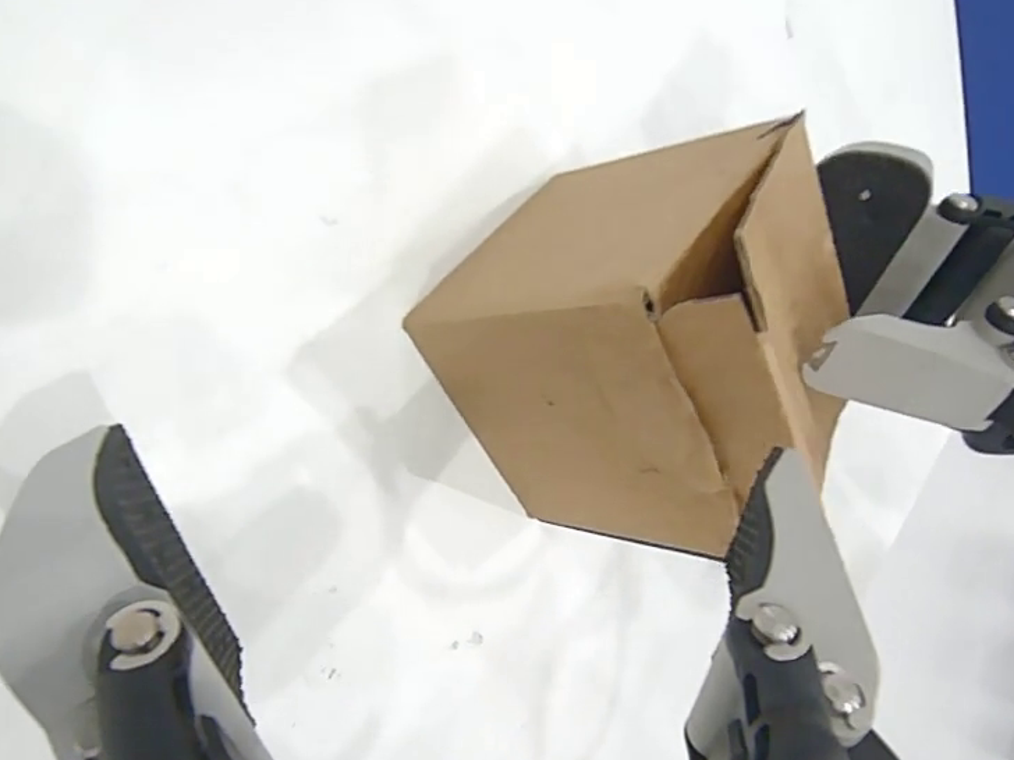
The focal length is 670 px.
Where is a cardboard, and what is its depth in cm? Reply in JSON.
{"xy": [624, 344], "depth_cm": 14.4}
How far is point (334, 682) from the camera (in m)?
0.179
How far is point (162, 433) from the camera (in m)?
0.142
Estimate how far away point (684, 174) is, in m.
0.167
